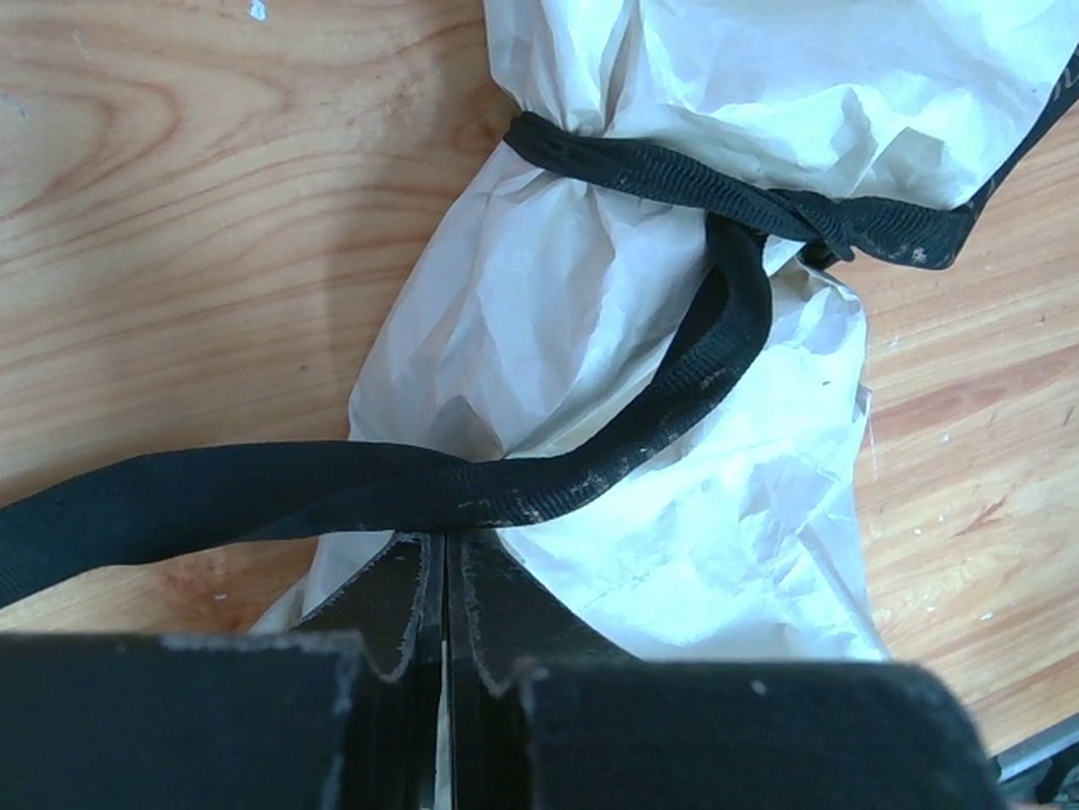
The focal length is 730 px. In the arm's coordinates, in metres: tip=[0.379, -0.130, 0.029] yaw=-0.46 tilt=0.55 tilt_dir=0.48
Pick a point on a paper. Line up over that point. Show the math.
Paper: at (843, 100)
Where the gripper would land: (416, 450)
Offset right in the picture ≈ 0.050 m
Offset up in the picture ≈ 0.076 m
Picture right, in the arm's axes = (cos(yaw), sin(yaw)) = (cos(-0.46), sin(-0.46)) = (0.896, -0.444)
Picture up, in the arm's axes = (-sin(yaw), cos(yaw)) = (0.444, 0.896)
Move = offset right * picture right + offset up * picture up = 0.050 * (0.896, -0.444) + 0.076 * (0.444, 0.896) = (0.079, 0.046) m
Target = tip + move = (0.379, -0.130) + (0.079, 0.046) = (0.458, -0.084) m
Distance to move = sqrt(0.079^2 + 0.046^2) = 0.091 m
Lined up already (within 0.02 m)? 0.091 >= 0.02, so no
